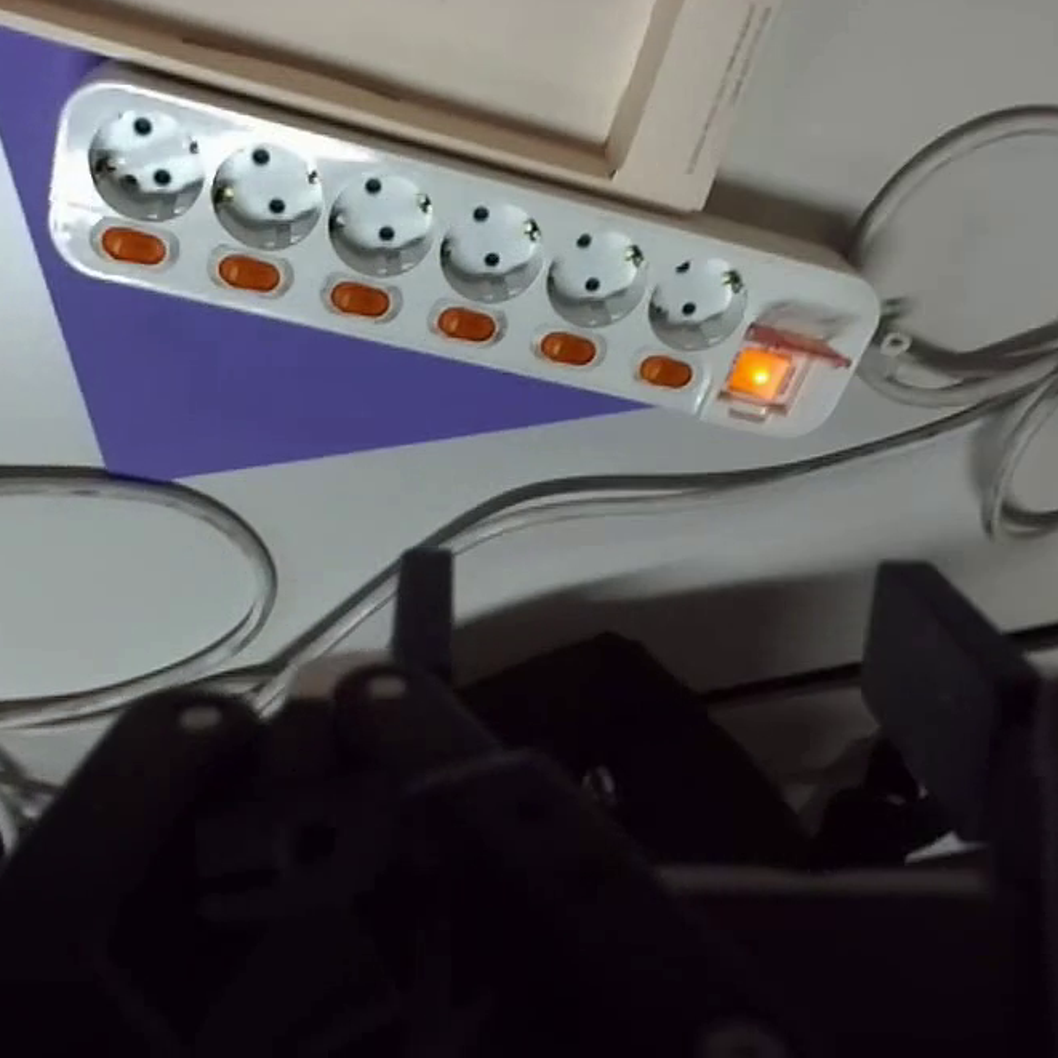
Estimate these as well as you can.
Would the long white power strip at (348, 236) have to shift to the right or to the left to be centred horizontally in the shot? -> right
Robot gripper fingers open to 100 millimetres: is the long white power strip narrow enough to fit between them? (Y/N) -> Y
